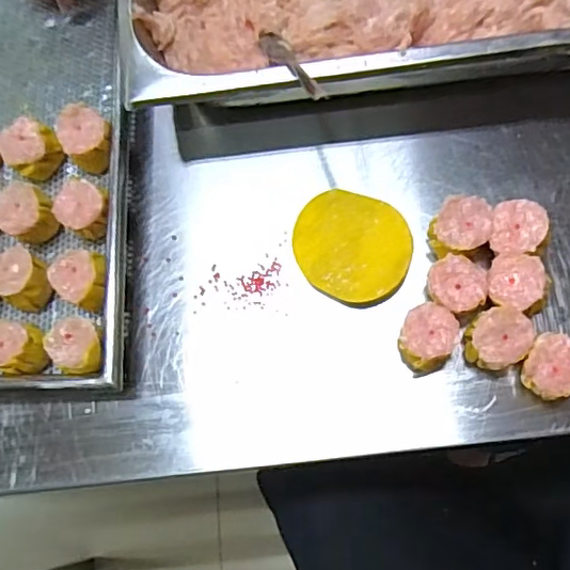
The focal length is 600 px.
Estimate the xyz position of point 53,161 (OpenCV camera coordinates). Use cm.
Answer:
(-16.9, -8.8, 45.9)

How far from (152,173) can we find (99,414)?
18.3 centimetres

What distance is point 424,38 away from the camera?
419 mm

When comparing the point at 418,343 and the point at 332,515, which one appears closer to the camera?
the point at 418,343

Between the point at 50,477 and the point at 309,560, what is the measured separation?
0.23 metres

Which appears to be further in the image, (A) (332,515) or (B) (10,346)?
(A) (332,515)

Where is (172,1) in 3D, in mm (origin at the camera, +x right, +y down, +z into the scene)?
(-79, -198, 448)

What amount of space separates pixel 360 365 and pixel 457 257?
10.0 cm

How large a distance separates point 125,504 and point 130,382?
1.05 m

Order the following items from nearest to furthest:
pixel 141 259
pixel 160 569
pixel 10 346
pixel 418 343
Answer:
1. pixel 418 343
2. pixel 10 346
3. pixel 141 259
4. pixel 160 569

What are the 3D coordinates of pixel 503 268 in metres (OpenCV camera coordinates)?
(0.138, -0.009, 0.372)

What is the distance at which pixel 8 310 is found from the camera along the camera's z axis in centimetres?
44.8

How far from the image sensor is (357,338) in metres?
0.41

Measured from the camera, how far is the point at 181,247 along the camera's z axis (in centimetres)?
44.5

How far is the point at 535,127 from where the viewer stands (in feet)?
1.40

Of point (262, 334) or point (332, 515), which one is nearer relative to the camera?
point (262, 334)

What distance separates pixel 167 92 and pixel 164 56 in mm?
64

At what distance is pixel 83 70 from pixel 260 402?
0.30m

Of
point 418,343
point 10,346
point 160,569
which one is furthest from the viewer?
point 160,569

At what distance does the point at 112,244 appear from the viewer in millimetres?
419

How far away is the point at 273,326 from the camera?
41.6 centimetres

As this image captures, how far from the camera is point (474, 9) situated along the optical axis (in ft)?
1.33

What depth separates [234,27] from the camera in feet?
1.43
